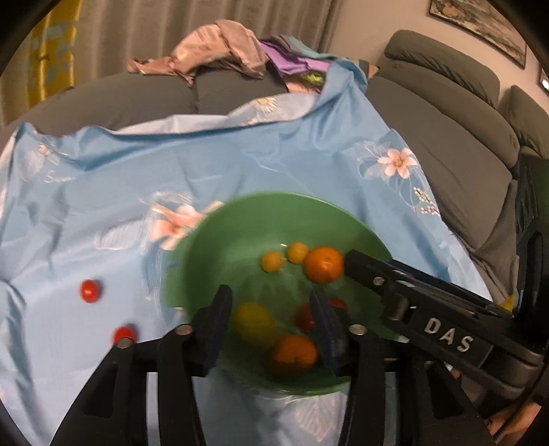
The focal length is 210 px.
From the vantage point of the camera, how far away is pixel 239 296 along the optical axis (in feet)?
0.717

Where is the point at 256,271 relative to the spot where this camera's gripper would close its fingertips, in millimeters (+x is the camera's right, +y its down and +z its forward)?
(-19, 8, 113)

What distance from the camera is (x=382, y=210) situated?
0.414 metres

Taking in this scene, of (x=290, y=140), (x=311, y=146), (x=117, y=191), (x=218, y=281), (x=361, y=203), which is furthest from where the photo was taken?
(x=311, y=146)

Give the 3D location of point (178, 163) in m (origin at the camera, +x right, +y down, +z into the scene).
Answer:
(-0.183, -0.140, 0.364)

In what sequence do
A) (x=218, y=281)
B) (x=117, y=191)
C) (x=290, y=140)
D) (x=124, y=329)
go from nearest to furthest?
(x=124, y=329), (x=218, y=281), (x=117, y=191), (x=290, y=140)

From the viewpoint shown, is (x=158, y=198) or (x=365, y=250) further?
(x=158, y=198)

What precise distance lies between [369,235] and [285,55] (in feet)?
1.807

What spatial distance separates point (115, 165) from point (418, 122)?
86.6cm

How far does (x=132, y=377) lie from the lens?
4.8 centimetres

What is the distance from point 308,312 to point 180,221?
0.625 ft

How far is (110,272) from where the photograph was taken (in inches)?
7.89

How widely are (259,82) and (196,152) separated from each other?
28.4 centimetres

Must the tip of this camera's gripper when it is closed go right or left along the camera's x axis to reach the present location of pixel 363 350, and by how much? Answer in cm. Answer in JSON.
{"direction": "right", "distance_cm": 3.2}

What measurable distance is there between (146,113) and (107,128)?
99 millimetres

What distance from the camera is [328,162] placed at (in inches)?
19.91

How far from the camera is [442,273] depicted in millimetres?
289

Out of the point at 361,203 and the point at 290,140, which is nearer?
the point at 361,203

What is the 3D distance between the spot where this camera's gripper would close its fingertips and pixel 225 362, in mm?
56

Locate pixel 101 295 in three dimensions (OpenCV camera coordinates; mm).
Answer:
(-200, 71, 180)

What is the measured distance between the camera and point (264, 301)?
0.222 m

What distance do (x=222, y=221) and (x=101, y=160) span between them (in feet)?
1.270

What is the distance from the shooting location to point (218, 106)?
1.466ft

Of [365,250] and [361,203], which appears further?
[361,203]

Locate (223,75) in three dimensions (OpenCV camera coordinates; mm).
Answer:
(-131, -418, 428)

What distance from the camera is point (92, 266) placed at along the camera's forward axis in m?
0.190

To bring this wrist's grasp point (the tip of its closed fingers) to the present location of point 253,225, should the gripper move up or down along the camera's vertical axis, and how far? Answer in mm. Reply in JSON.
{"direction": "up", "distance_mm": 46}
